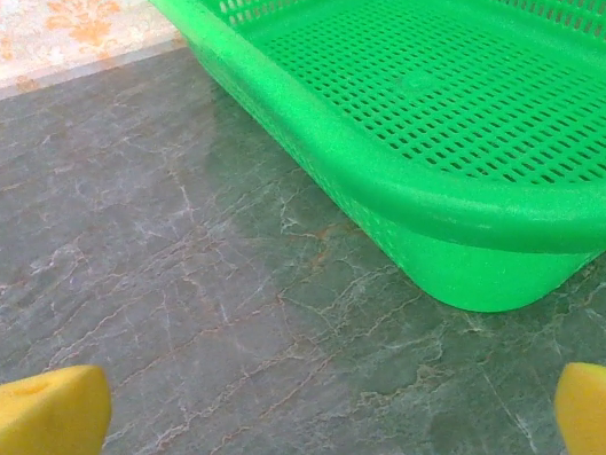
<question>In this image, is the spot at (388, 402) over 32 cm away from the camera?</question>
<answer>No</answer>
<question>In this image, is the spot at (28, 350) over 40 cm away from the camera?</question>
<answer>No</answer>
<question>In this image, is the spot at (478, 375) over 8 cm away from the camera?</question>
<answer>Yes</answer>
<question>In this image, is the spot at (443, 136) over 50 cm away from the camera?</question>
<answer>No</answer>
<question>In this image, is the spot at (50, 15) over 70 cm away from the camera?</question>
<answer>No</answer>
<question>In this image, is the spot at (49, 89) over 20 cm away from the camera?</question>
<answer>Yes</answer>
